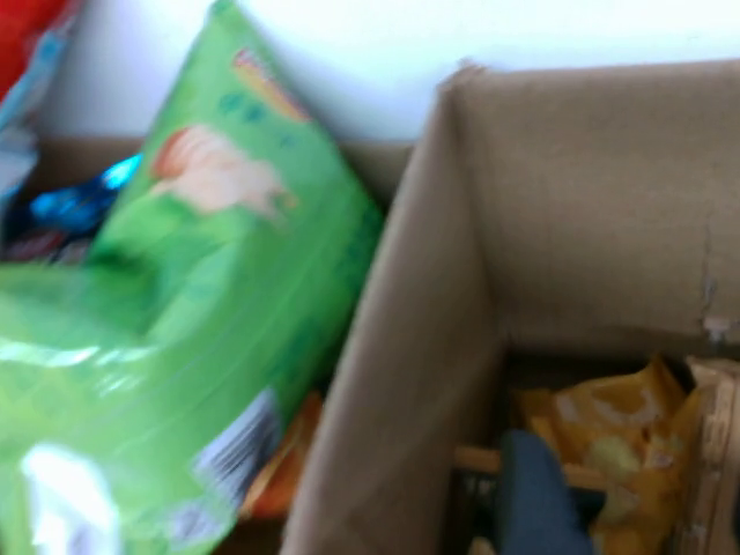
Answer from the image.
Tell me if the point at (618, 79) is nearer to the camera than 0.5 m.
Yes
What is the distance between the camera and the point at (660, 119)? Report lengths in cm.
23.7 cm
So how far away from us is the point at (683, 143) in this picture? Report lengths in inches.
9.5 in
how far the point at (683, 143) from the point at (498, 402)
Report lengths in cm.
16.3 cm
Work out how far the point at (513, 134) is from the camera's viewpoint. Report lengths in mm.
259 mm
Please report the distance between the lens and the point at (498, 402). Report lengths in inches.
14.1 in
